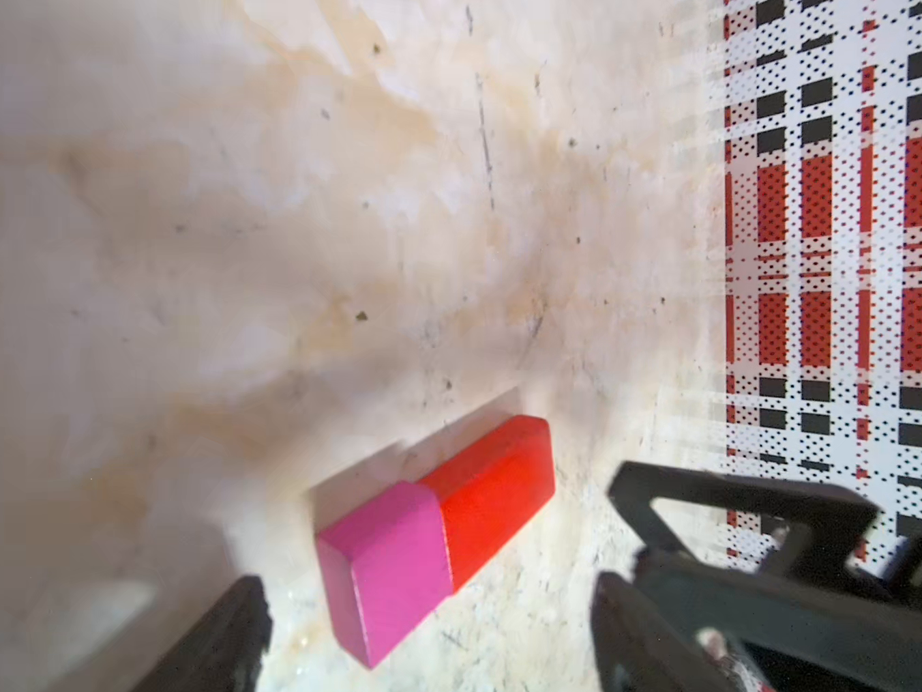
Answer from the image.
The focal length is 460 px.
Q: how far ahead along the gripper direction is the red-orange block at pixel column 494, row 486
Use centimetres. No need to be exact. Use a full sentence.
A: The fingertips would draw even with the red-orange block at pixel column 494, row 486 after a forward move of 5 cm.
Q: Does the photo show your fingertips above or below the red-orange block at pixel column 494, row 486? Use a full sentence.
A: In the photo, the fingertips are below the red-orange block at pixel column 494, row 486.
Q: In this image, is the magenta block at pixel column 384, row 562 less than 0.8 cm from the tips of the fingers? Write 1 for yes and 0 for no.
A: 0
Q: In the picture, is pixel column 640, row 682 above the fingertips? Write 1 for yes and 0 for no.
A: 0.
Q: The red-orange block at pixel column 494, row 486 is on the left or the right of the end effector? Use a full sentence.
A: Aligning the TCP with the red-orange block at pixel column 494, row 486 requires a shift to the right.
